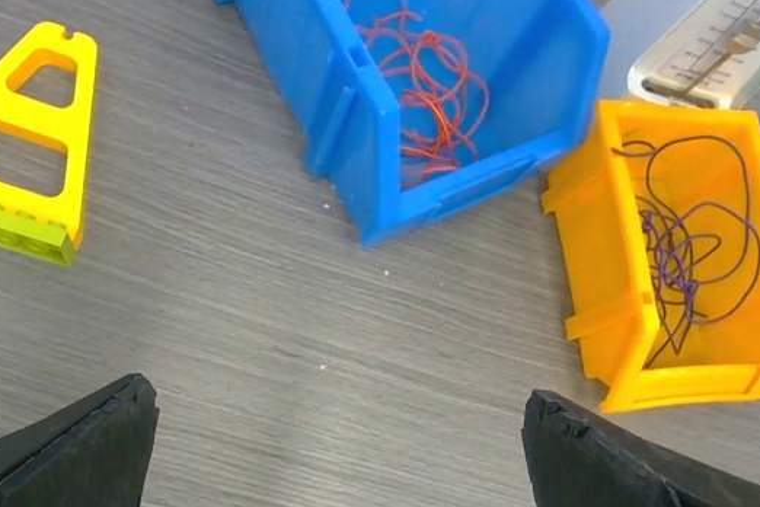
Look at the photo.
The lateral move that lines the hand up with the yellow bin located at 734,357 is 26.1 cm right.
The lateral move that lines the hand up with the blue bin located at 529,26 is 11.0 cm right.
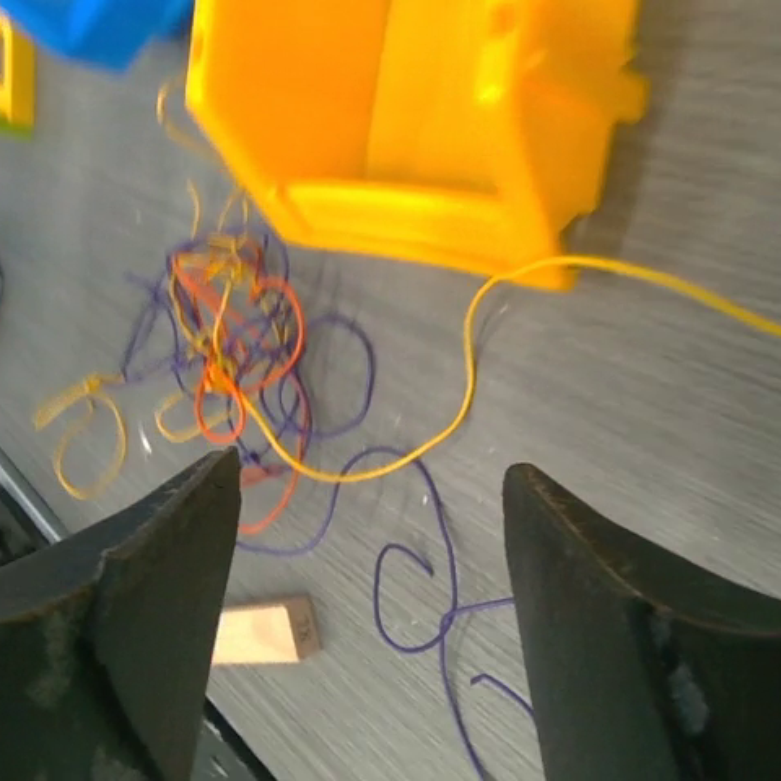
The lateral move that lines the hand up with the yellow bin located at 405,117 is 1.1 cm right.
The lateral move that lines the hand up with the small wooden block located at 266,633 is 5.0 cm left.
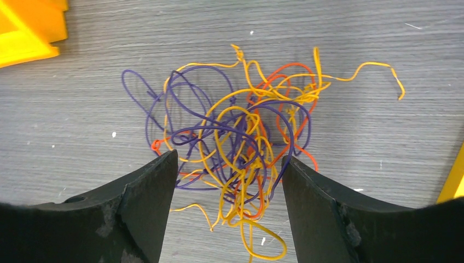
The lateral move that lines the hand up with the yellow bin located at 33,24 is 17.5 cm left.
